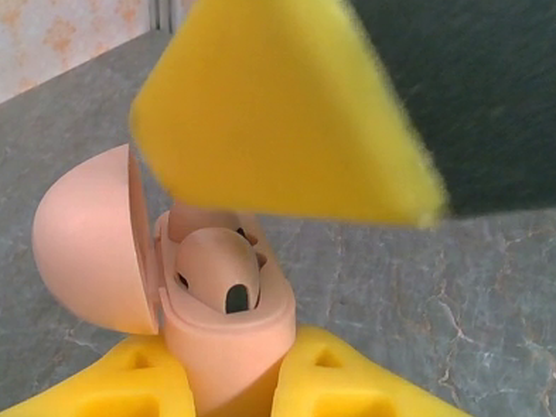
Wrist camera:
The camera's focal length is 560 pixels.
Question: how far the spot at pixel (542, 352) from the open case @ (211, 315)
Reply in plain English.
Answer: The estimated distance from the open case @ (211, 315) to the spot at pixel (542, 352) is 417 mm.

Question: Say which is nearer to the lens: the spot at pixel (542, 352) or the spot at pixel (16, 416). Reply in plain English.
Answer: Looking at the spot at pixel (542, 352) and the spot at pixel (16, 416), the camera sits closer to the spot at pixel (16, 416).

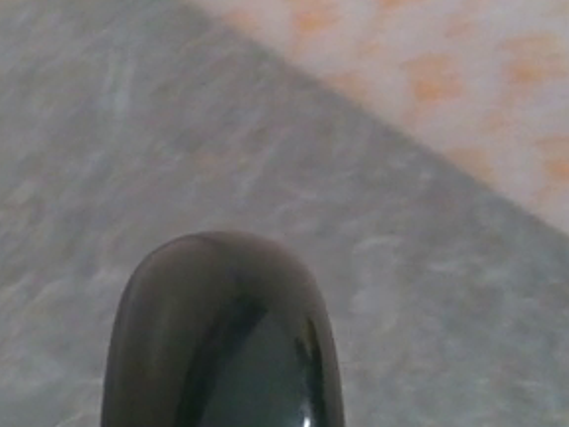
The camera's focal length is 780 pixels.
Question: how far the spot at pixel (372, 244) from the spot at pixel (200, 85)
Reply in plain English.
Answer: The estimated distance from the spot at pixel (200, 85) to the spot at pixel (372, 244) is 210 mm.

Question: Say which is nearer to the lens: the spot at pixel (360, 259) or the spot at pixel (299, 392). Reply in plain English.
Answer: Looking at the spot at pixel (360, 259) and the spot at pixel (299, 392), the camera sits closer to the spot at pixel (299, 392).

